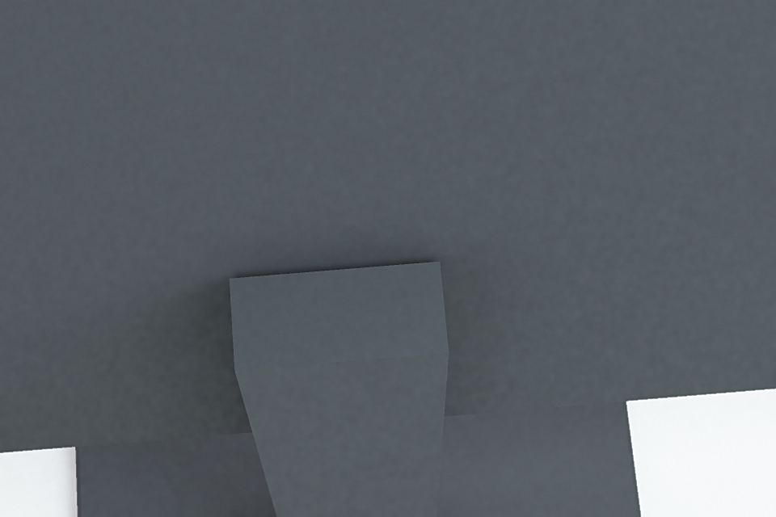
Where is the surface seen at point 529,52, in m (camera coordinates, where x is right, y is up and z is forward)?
(0.029, 0.042, 0.395)

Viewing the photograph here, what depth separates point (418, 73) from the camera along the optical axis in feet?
1.312

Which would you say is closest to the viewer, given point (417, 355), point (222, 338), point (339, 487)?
point (417, 355)

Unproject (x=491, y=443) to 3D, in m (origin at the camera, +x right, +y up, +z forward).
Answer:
(0.041, -0.073, 0.766)

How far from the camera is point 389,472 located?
61.3cm

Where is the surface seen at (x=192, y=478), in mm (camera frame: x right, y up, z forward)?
(-77, -87, 762)

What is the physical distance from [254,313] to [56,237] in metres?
0.058

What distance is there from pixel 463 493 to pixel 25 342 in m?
0.261

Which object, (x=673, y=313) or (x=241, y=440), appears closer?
(x=673, y=313)

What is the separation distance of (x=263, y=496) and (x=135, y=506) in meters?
0.050

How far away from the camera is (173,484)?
76.1 cm

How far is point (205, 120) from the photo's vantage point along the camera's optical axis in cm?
41.3

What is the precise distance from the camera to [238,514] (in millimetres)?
757

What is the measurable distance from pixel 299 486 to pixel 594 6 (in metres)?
0.281

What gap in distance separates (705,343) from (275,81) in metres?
0.245

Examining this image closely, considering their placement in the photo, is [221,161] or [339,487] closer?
[221,161]

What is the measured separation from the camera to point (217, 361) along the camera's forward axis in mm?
576

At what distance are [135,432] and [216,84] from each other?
0.879 feet

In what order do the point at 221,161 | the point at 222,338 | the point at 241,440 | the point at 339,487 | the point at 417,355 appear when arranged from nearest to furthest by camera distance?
the point at 221,161 → the point at 417,355 → the point at 222,338 → the point at 339,487 → the point at 241,440

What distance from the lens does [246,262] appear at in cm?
49.8

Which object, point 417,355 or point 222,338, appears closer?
point 417,355

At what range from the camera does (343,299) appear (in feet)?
1.647

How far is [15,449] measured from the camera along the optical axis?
65.1 centimetres
